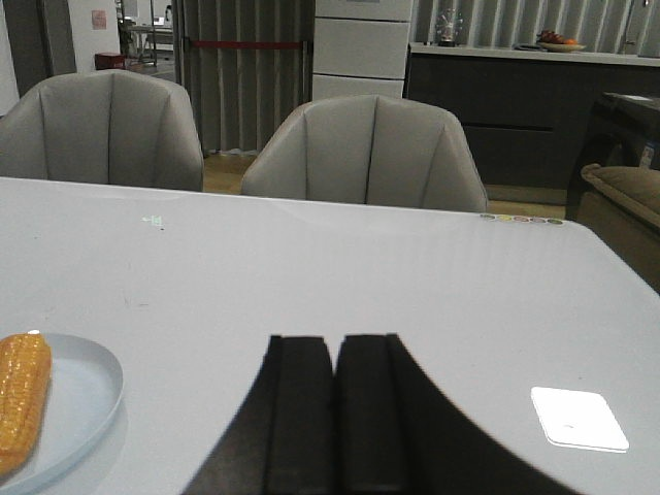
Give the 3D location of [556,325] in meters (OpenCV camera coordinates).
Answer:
(0.250, 0.098, 0.557)

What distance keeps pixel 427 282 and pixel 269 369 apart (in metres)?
0.55

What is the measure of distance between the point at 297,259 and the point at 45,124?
0.81m

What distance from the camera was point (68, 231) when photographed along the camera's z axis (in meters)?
0.71

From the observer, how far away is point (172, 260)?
64.6 cm

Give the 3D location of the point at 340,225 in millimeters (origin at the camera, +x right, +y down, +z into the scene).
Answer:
(22, -16, 786)

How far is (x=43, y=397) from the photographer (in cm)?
39.7

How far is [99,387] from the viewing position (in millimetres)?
429

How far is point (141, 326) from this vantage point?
1.681 feet

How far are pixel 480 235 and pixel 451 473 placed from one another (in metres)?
0.74

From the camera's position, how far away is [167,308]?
1.788 ft

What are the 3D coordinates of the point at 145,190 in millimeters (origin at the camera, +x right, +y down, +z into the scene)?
(-313, -78, 882)

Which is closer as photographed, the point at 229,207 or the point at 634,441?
the point at 634,441

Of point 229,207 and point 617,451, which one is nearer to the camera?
point 617,451

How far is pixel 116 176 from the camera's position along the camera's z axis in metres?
1.20

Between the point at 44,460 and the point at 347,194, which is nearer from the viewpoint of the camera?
the point at 44,460

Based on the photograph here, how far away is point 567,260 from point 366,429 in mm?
713

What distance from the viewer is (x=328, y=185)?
3.432ft

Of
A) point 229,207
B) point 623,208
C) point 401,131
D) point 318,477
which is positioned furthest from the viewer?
point 623,208

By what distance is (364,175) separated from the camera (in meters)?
1.05

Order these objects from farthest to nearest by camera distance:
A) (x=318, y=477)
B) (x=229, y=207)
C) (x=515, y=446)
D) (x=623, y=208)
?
(x=623, y=208), (x=229, y=207), (x=515, y=446), (x=318, y=477)

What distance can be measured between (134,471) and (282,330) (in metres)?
0.20

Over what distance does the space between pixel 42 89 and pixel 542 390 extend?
3.816 ft
